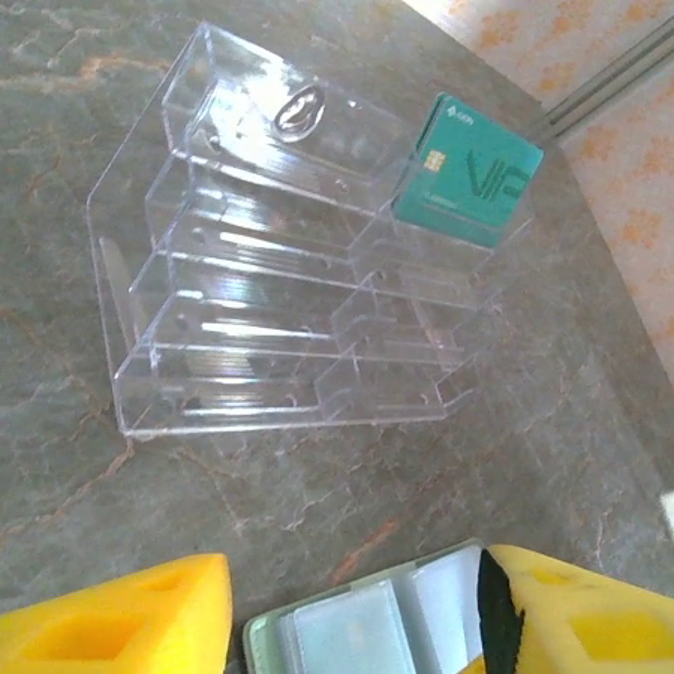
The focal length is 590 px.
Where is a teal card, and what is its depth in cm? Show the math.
Pixel: (478, 165)
Edge pixels: (438, 231), (493, 121)
Apparent size = √((493 - 438)² + (231 - 121)²) = 123 px
Actual size ≈ 5.5 cm
Distance from the camera = focal length × actual size / apparent size = 590 × 5.5 / 123 = 26.4 cm
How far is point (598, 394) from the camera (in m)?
0.523
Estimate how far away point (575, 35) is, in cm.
72.1
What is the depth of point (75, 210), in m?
0.239
